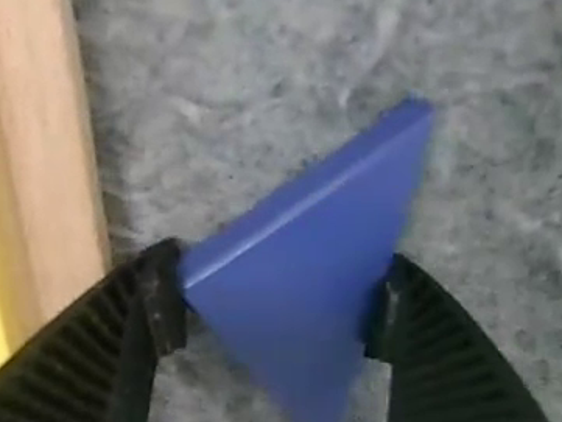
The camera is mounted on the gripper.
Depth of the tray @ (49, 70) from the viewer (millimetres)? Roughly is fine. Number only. 94
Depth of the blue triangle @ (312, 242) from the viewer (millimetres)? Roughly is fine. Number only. 112
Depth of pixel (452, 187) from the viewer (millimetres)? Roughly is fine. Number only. 117
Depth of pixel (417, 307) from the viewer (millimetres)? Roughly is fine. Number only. 111
